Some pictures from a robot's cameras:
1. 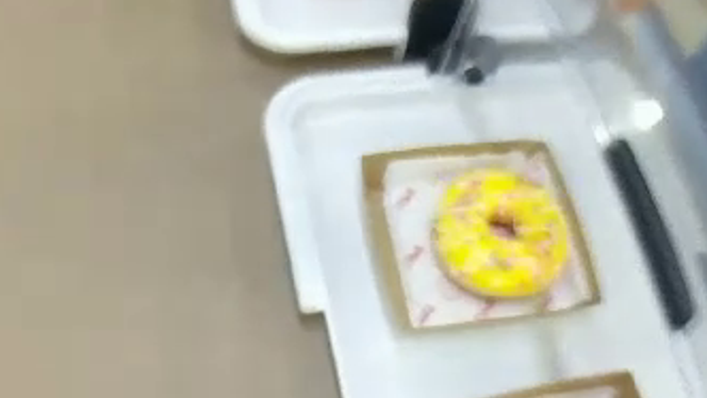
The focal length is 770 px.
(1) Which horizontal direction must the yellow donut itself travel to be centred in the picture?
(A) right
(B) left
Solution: (B)
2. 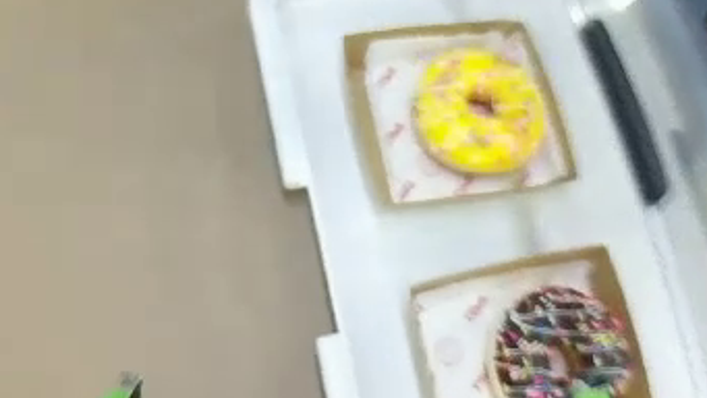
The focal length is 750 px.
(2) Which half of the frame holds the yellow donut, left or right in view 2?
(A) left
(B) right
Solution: (B)
